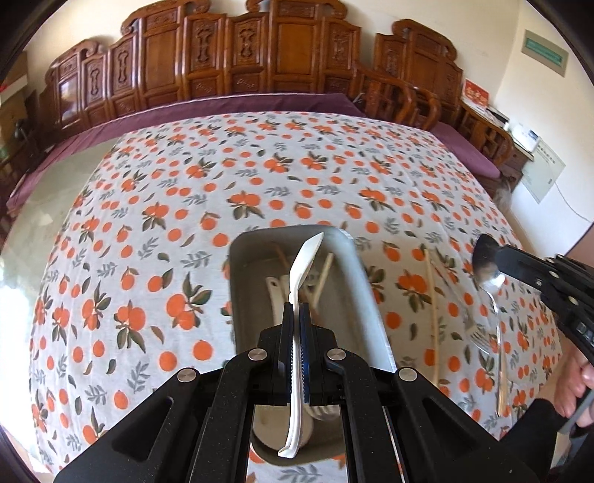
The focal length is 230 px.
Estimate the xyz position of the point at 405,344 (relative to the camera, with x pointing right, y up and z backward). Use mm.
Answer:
(122, -103, -220)

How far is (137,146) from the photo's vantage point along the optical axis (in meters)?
0.41

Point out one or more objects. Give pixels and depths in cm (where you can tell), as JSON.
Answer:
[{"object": "chopstick", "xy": [435, 315], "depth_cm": 24.1}, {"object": "grey metal tray", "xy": [366, 282], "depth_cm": 20.0}, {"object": "white ceramic spoon", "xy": [303, 268], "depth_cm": 14.0}, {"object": "clear plastic fork", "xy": [479, 334]}]

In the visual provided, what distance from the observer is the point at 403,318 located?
0.24 metres

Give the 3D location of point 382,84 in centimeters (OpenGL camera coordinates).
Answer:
(36.3, 70.8, -71.8)

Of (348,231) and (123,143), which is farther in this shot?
(123,143)

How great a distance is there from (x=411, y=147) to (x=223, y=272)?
0.55 metres

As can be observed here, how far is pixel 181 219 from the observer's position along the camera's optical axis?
290mm

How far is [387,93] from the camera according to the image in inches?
27.98

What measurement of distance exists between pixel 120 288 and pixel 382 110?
1.04 meters

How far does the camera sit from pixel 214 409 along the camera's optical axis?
0.05 meters

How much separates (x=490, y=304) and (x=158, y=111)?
136.1 cm

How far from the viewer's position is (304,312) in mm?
112

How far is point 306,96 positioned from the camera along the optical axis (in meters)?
0.93

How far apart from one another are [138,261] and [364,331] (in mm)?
281

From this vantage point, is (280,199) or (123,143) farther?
(123,143)

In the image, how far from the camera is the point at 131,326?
19.7 centimetres

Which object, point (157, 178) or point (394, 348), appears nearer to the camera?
point (394, 348)
